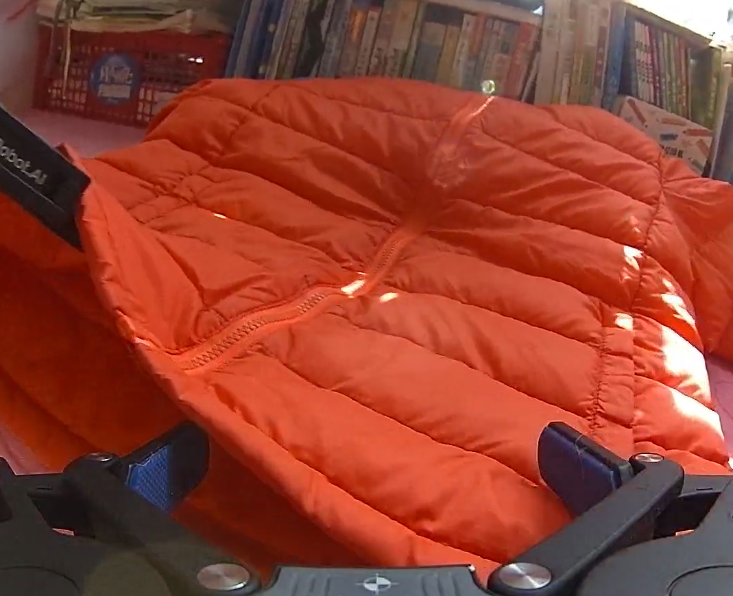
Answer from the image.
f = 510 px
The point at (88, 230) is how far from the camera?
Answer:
148 mm.
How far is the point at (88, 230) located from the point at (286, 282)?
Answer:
109 mm.
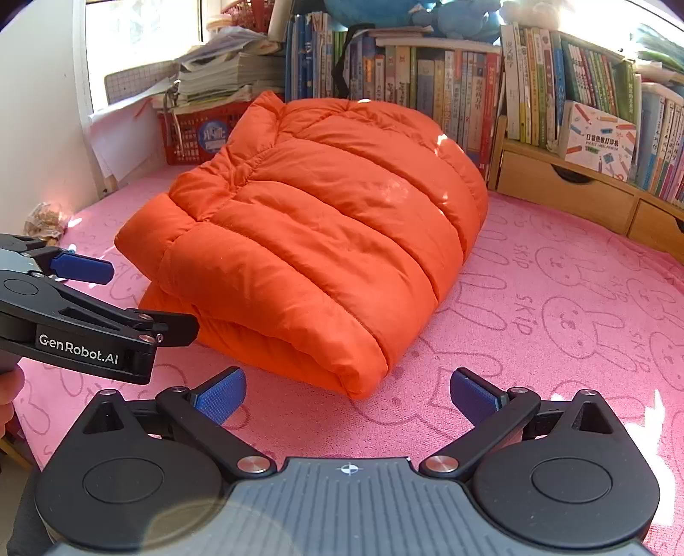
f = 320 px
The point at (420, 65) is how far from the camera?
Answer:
404 mm.
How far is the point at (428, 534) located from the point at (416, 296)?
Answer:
140 mm.
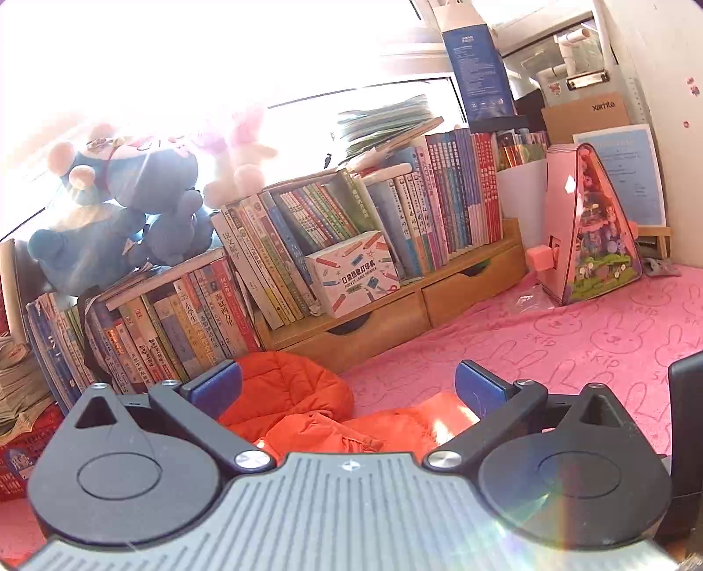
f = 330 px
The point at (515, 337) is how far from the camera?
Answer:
412 mm.
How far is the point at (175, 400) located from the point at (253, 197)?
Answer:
444 mm.
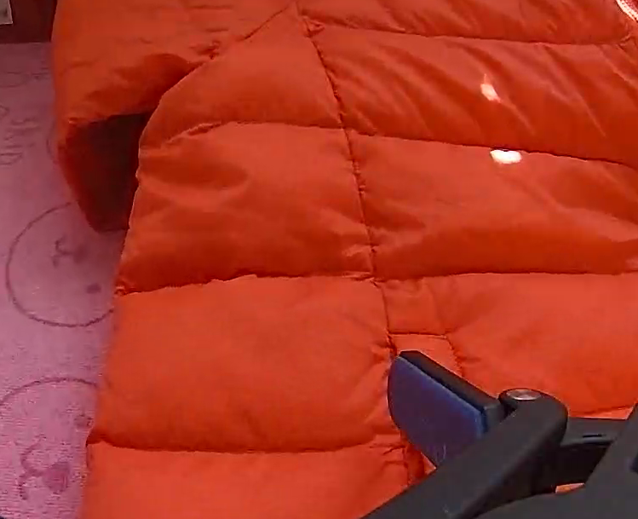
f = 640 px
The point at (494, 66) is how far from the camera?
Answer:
248 mm.
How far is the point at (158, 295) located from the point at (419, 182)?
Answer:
95 mm.
